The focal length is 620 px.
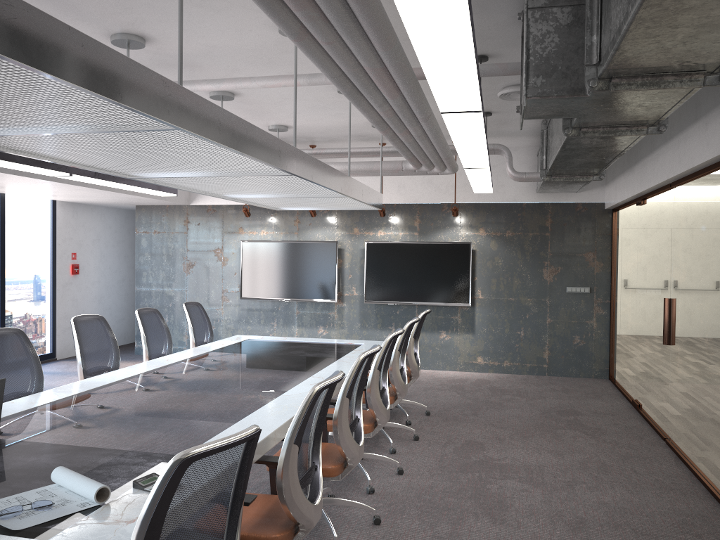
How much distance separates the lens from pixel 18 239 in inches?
363

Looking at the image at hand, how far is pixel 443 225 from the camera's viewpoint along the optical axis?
9.43m

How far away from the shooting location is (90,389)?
4.44 meters

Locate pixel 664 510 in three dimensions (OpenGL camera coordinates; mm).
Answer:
(2091, -1652, -4277)

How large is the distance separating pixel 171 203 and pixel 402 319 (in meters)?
4.16

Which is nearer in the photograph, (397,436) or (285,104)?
(397,436)

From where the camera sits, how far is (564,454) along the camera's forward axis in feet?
18.0

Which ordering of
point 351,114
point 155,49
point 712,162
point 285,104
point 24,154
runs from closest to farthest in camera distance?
point 24,154 → point 712,162 → point 155,49 → point 285,104 → point 351,114

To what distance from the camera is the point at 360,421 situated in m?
4.04

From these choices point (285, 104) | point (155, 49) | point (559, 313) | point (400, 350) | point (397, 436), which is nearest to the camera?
point (155, 49)

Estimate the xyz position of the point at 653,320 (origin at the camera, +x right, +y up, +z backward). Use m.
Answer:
(3.06, -0.52, -6.50)

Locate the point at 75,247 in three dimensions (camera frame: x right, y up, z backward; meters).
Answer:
(-4.74, 0.38, -10.39)

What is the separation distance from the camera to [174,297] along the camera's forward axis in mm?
10449

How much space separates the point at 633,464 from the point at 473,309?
4.29 metres

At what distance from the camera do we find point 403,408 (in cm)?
648

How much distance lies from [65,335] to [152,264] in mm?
1780

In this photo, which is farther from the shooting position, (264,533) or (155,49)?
(155,49)

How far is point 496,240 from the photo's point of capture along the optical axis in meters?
9.26

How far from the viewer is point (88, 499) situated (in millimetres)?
2454

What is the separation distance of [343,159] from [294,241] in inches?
59.2

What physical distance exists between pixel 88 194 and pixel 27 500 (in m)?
7.03

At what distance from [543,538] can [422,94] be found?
299 cm

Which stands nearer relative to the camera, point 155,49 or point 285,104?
point 155,49
